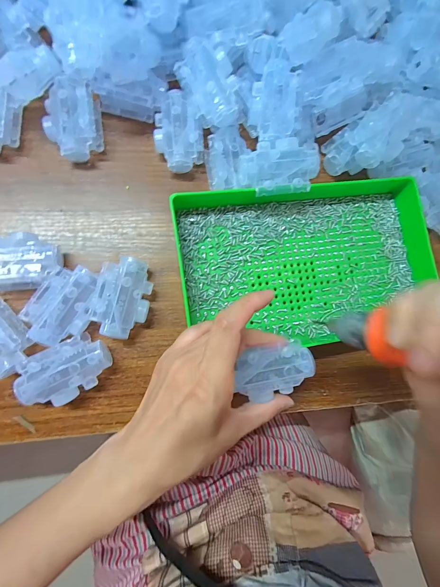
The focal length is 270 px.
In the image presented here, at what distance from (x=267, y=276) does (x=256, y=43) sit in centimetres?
21.4

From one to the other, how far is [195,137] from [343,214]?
0.548ft

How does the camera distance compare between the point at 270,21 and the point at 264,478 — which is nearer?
the point at 270,21

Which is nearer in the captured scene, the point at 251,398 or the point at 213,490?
the point at 251,398

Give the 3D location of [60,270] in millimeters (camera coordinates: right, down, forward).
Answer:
(-132, -19, 226)

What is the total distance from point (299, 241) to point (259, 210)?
0.169 ft

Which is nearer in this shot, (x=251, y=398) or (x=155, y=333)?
(x=251, y=398)

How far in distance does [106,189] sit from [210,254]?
0.393 ft

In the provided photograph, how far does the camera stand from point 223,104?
0.241 m

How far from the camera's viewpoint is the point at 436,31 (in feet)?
0.920

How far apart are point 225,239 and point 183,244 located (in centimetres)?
4.1

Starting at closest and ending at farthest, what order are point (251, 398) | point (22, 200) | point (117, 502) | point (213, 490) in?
1. point (117, 502)
2. point (251, 398)
3. point (22, 200)
4. point (213, 490)

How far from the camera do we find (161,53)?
0.248 meters

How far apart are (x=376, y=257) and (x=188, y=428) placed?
0.250 metres

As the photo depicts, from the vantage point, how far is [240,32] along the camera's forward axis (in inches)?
9.83

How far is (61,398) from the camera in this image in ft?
0.731

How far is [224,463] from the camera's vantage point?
0.337 m

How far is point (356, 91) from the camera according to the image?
25.8 cm

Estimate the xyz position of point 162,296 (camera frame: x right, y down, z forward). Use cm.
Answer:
(-5.5, 0.3, 26.4)

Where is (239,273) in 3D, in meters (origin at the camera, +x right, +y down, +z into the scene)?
(0.018, -0.019, 0.262)

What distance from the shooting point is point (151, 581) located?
0.291 metres

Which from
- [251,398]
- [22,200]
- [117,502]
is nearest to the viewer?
[117,502]

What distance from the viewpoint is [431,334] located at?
119mm
